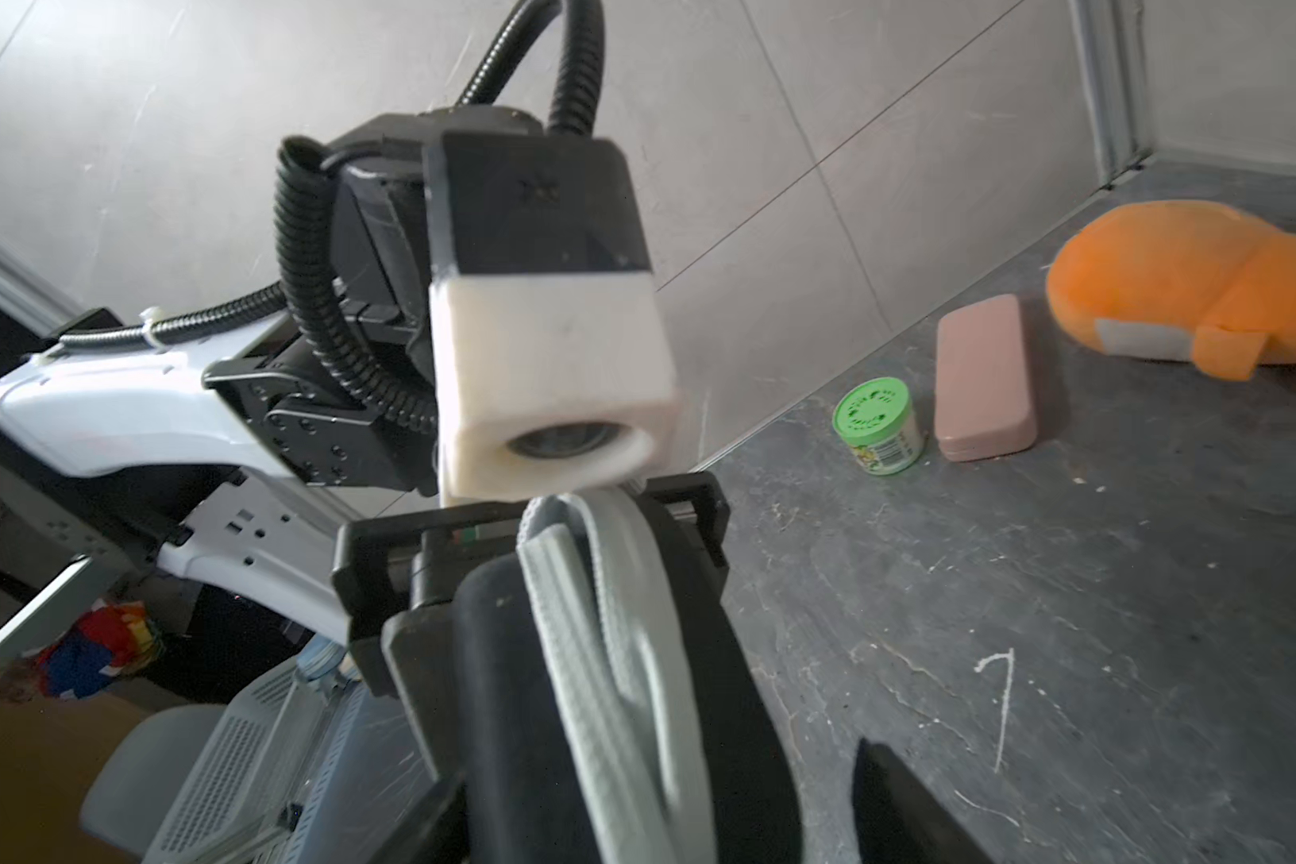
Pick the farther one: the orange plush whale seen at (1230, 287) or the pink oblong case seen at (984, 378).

the pink oblong case

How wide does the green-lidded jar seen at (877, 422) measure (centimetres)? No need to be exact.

6 cm

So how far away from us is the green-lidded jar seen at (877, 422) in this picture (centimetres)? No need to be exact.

45 cm

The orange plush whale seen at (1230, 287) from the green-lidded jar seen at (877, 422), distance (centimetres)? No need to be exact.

22 cm

